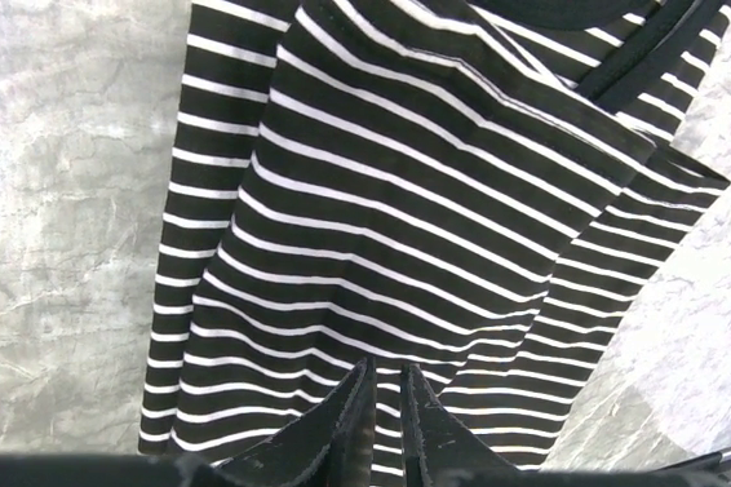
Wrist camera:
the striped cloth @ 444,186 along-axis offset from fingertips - 6.0 cm
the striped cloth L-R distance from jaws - right 1.8 cm
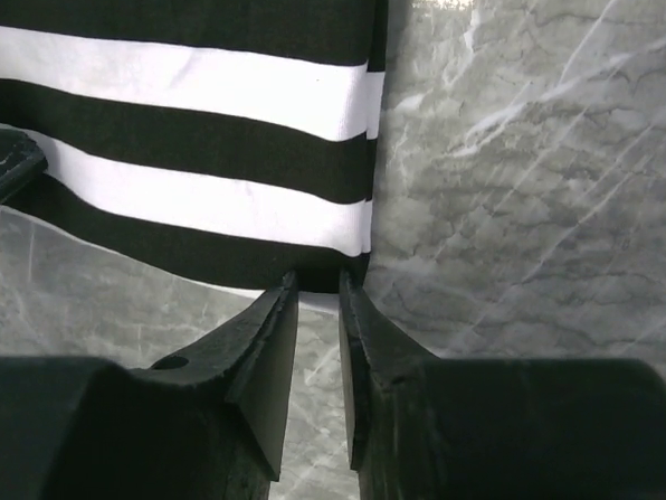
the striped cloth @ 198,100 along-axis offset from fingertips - 3.6 cm
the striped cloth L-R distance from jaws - left 3.7 cm
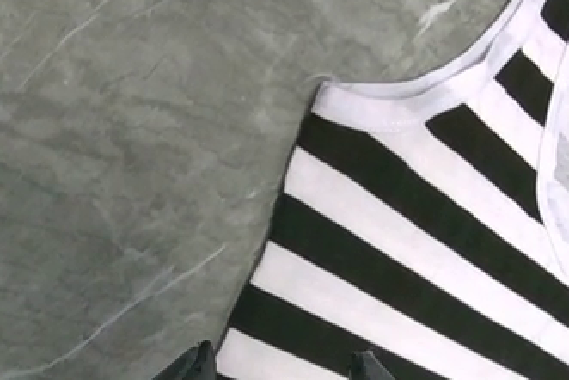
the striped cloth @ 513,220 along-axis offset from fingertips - 16.6 cm
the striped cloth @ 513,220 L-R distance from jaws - right 11.0 cm
